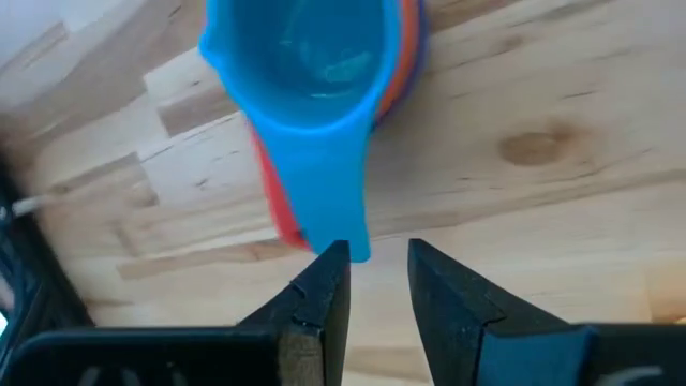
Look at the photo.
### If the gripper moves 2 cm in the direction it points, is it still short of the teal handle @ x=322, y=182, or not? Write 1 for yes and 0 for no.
1

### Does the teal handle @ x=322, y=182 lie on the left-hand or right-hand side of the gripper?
left

